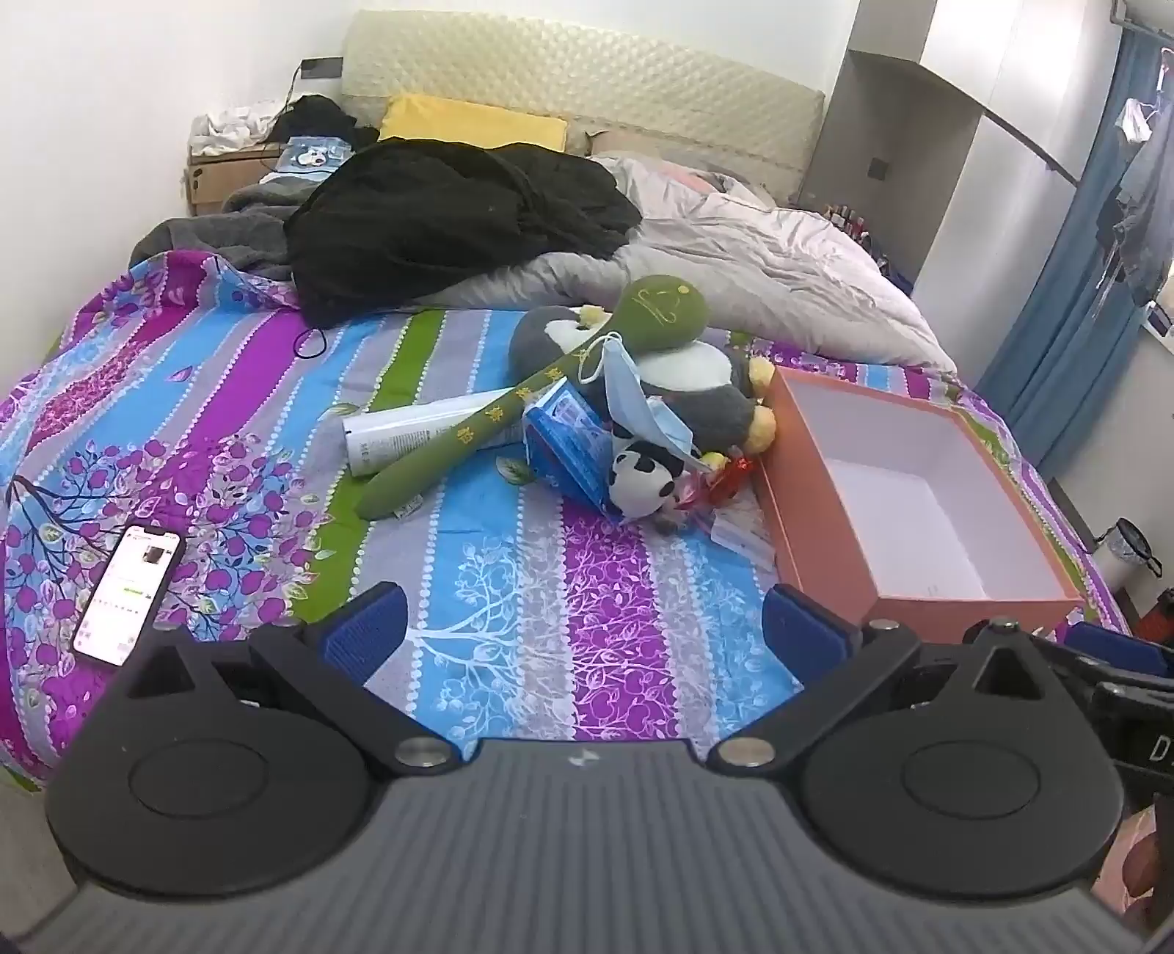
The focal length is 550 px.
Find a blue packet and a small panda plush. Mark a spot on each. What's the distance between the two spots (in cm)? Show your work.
Blue packet: at (564, 435), depth ≈ 50.4 cm
Small panda plush: at (642, 478), depth ≈ 48.7 cm
Gap in the image plane ≈ 8.0 cm
Depth gap = 50.4 - 48.7 = 1.7 cm
Straight-line distance = sqrt(gap in the image plane^2 + depth gap^2) = sqrt(8.0^2 + 1.7^2) = 8.2 cm
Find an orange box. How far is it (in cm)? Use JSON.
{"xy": [890, 511], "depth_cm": 63.6}
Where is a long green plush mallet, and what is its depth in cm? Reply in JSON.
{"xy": [662, 312], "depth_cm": 60.4}
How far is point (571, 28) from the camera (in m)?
1.541
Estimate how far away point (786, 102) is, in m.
1.722
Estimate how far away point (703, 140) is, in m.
1.819
